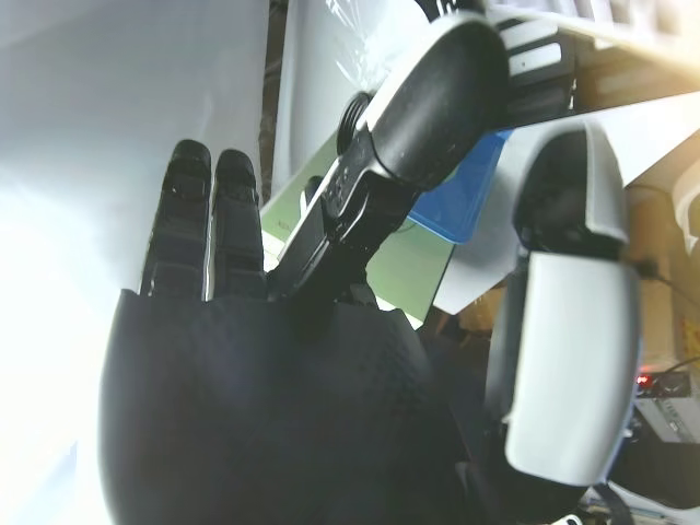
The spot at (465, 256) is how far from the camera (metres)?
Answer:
Maybe 0.621 m.
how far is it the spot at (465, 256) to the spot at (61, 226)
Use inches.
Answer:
Around 21.1 in, point to point.
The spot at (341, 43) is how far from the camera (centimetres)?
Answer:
42.0 cm.
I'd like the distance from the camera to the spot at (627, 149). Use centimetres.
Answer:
Depth: 38.7 cm.
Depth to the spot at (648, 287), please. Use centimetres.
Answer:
I'd say 77.2 cm.
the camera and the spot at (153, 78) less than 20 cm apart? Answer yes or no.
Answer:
No.
